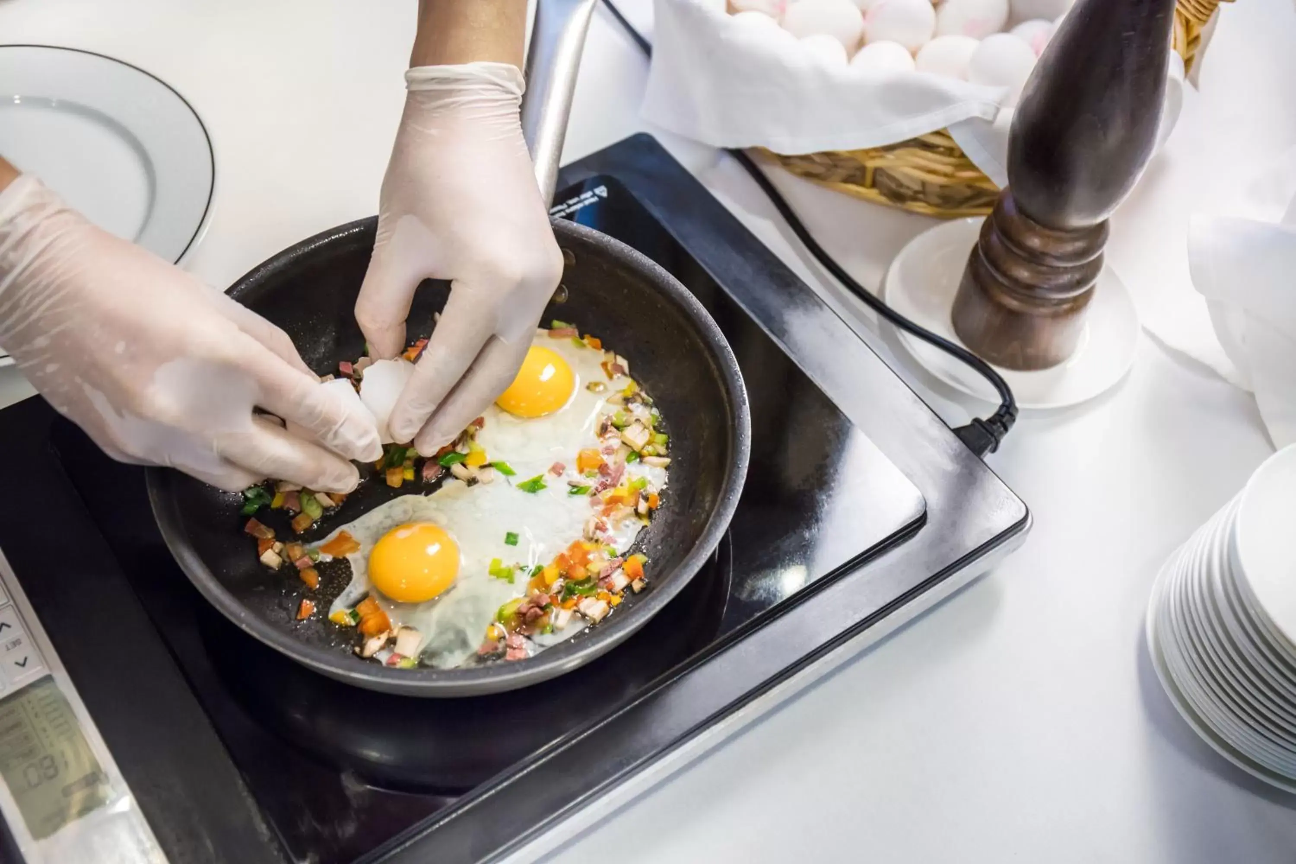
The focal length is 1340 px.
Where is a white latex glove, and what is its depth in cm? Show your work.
Location: (460, 243)
Opposite edges: (441, 444), (472, 64)
Apparent size = √((472 - 441)² + (444 - 64)²) = 381 px
Actual size ≈ 17.0 cm
Distance = focal length · actual size / apparent size = 1340 · 17.0 / 381 = 59.8 cm
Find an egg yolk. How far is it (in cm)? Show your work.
Location: (414, 562)
Opposite edges: (370, 576), (458, 548)
Apparent size = √((458 - 370)² + (576 - 548)²) = 92 px
Actual size ≈ 4.2 cm
Distance = focal length · actual size / apparent size = 1340 · 4.2 / 92 = 61.2 cm
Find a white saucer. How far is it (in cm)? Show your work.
Location: (1038, 390)
Opposite edges: (888, 276), (1126, 370)
Apparent size = √((1126 - 888)² + (370 - 276)²) = 256 px
Actual size ≈ 13.9 cm
Distance = focal length · actual size / apparent size = 1340 · 13.9 / 256 = 72.8 cm
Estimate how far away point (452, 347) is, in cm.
58.7
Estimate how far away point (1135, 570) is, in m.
0.654
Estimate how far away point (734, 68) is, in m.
0.730
